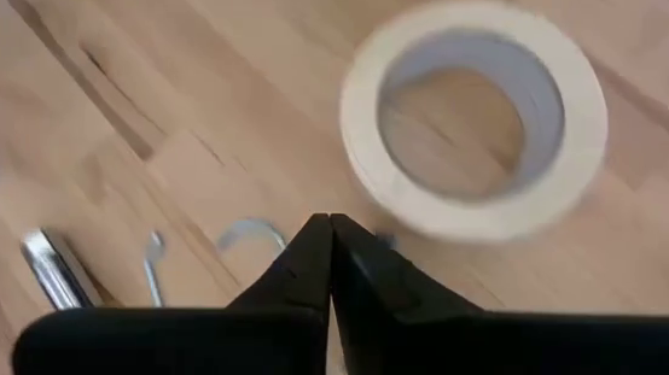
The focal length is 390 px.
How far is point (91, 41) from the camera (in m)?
0.256
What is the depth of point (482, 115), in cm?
21.1
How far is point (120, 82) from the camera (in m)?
0.247
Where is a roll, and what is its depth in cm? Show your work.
Pixel: (480, 35)
Opposite edges: (341, 120), (606, 120)
Size in the image = 606 - 341 = 265 px
True size ≈ 11.3 cm
Distance = focal length · true size / size in the image = 390 · 11.3 / 265 = 16.6 cm
